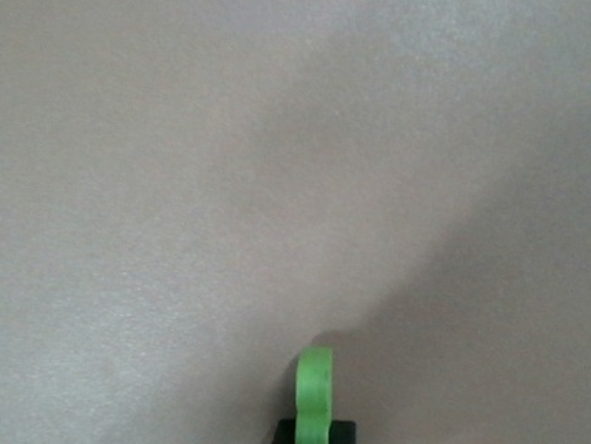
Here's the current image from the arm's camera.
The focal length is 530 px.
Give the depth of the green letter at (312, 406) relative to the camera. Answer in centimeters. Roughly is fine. 14 cm
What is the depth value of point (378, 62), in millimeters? 156 mm
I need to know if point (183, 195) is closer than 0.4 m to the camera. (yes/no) yes
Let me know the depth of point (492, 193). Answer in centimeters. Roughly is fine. 15 cm
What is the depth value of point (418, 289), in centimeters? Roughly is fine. 16 cm
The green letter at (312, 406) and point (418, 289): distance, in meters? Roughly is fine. 0.05 m
